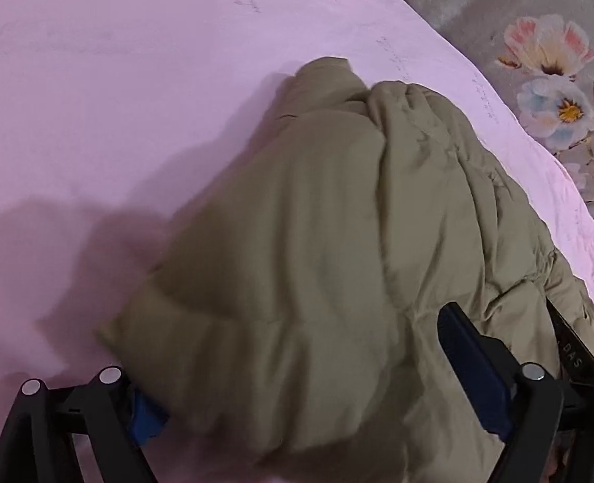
The surface at (186,415) and the surface at (534,207) sit about 57.3 cm from each other.
The pink sheet at (60,87) and the surface at (275,190) sit about 13.6 cm from each other.
The surface at (67,231) and the surface at (61,114) sit about 6.2 cm from each other.
The surface at (108,356) and the surface at (200,364) sit about 5.3 cm from each other.
In camera coordinates, the pink sheet at (60,87) has a depth of 11.9 cm.
Of the surface at (67,231) and the surface at (534,207), the camera is farther from the surface at (534,207).
The camera sees the surface at (275,190) at a depth of 9.9 cm.
